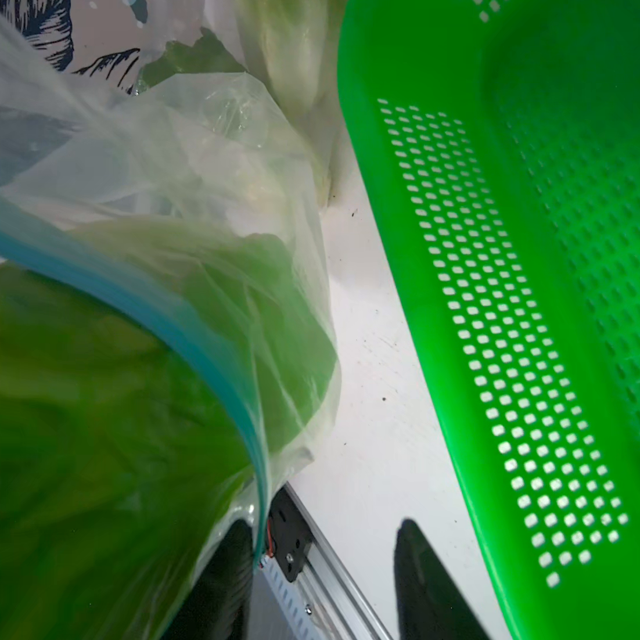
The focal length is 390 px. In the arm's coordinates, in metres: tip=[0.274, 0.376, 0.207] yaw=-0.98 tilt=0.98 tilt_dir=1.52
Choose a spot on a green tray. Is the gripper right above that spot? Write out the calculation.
Green tray: pixel (613, 135)
Where the gripper would land: (557, 441)
Offset right in the image: about 0.016 m
Offset up in the image: about 0.148 m
Image right, in the arm's axes = (cos(yaw), sin(yaw)) = (cos(-0.98), sin(-0.98)) = (0.557, -0.830)
Image up, in the arm's axes = (-sin(yaw), cos(yaw)) = (0.830, 0.557)
Move = offset right * image right + offset up * image up = 0.016 * (0.557, -0.830) + 0.148 * (0.830, 0.557) = (0.132, 0.069) m
Target = tip + move = (0.274, 0.376) + (0.132, 0.069) = (0.406, 0.445) m
Length of the move = sqrt(0.132^2 + 0.069^2) = 0.149 m
Lined up (within 0.02 m)? 0.149 >= 0.02, so no
